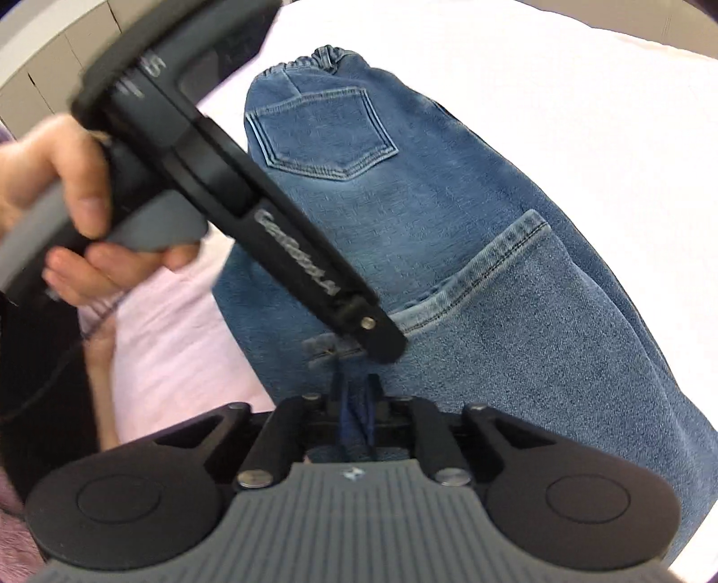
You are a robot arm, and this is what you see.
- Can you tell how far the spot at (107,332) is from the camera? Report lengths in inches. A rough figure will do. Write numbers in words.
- ten inches
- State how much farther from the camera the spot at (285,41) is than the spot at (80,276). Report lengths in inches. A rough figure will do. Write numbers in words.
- seventeen inches
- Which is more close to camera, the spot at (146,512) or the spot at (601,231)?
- the spot at (146,512)
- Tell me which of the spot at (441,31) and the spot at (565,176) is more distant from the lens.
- the spot at (441,31)
